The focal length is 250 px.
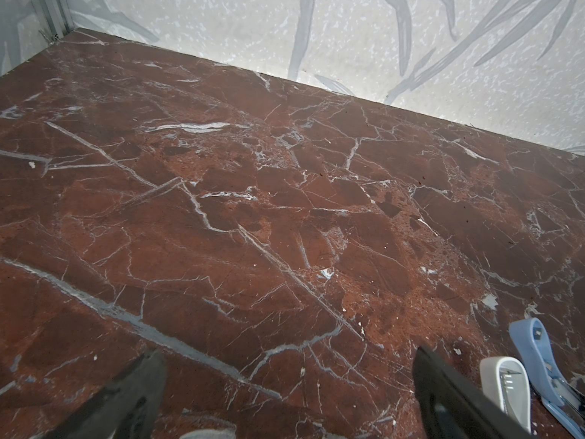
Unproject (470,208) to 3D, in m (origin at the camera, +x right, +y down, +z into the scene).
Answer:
(0.243, -0.014, 0.352)

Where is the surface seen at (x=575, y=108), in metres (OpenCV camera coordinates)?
(0.608, -0.224, 0.557)

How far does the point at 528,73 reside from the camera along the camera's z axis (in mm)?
502

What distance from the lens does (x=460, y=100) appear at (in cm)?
53.5

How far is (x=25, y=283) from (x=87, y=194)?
0.080 meters

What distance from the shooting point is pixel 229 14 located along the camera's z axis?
0.419m

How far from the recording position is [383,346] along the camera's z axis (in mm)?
206

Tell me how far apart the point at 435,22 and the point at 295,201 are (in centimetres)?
41.6

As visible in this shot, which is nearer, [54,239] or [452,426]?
[452,426]

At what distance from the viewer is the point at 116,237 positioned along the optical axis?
203 mm

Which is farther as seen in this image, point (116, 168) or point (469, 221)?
point (469, 221)

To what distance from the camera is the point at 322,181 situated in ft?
1.016

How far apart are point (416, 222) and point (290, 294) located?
18.5cm

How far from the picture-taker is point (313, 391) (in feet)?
0.572

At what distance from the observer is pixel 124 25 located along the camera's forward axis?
0.422m

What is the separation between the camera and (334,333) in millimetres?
202

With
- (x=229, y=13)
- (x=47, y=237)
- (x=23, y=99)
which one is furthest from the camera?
(x=229, y=13)

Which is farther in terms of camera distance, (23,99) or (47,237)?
(23,99)

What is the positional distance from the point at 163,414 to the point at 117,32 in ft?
1.779

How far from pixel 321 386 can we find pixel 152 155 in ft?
0.838

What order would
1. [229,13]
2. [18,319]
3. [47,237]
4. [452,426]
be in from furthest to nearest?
1. [229,13]
2. [47,237]
3. [18,319]
4. [452,426]

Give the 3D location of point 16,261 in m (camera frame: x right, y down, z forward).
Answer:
(-0.194, 0.027, 0.175)

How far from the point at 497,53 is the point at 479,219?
1.123ft
